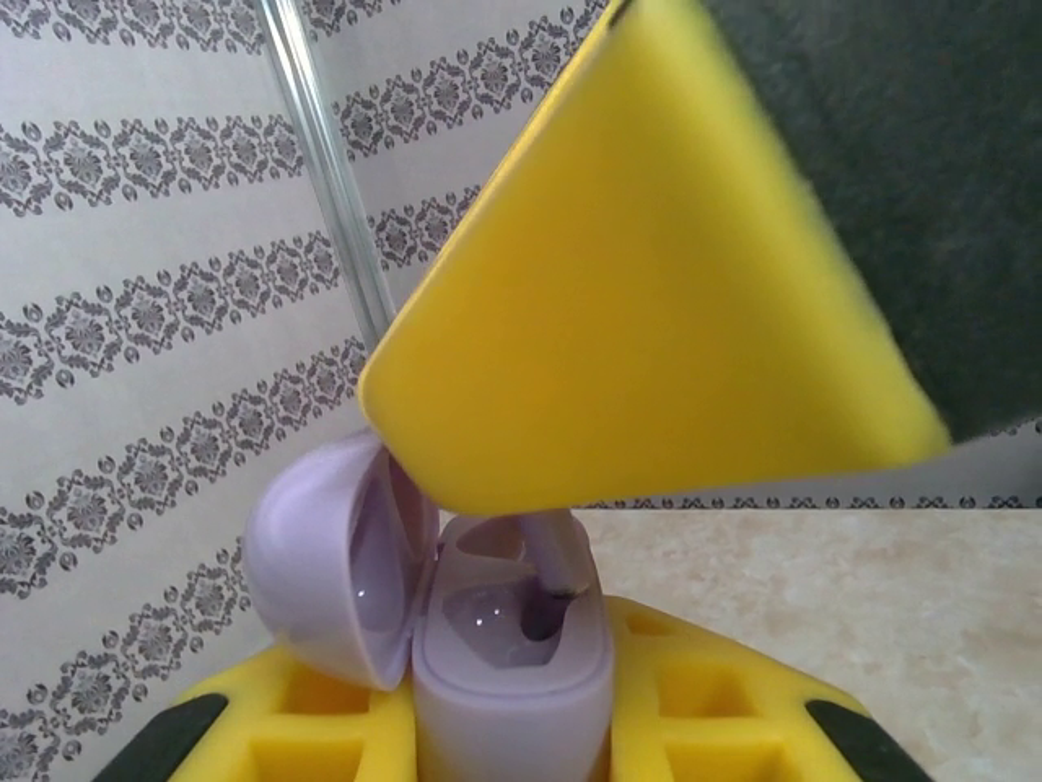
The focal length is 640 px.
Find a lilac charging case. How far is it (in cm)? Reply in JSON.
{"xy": [355, 585], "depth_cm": 5.8}
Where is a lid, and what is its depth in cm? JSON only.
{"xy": [342, 533], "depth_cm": 5.7}
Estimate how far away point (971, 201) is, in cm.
4.0
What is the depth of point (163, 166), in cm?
60.5
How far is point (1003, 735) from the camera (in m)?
0.363
